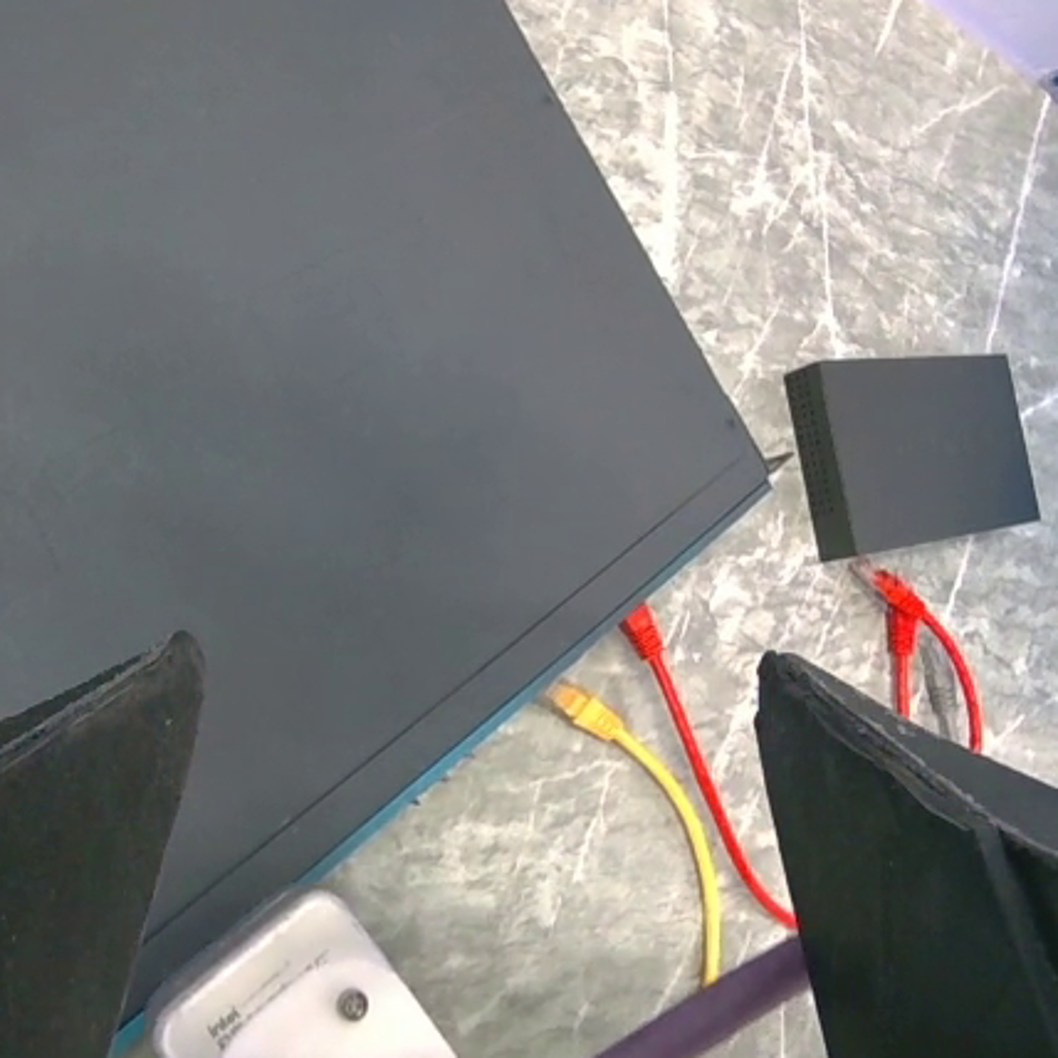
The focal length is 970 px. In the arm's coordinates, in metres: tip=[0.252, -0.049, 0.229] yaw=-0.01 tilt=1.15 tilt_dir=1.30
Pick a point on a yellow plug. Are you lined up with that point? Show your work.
Yellow plug: at (572, 700)
Where the gripper would land if it went straight down: (210, 704)
Offset right in the image: about 0.157 m
Offset up in the image: about 0.008 m
Image right, in the arm's axes = (cos(yaw), sin(yaw)) = (cos(-0.01), sin(-0.01)) = (1.000, -0.010)
Image up, in the arm's axes = (-sin(yaw), cos(yaw)) = (0.010, 1.000)
Move = offset right * image right + offset up * image up = 0.157 * (1.000, -0.010) + 0.008 * (0.010, 1.000) = (0.157, 0.006) m
Target = tip + move = (0.252, -0.049) + (0.157, 0.006) = (0.409, -0.043) m
Length of the move = sqrt(0.157^2 + 0.006^2) = 0.157 m
Lined up (within 0.02 m)? 0.157 >= 0.02, so no
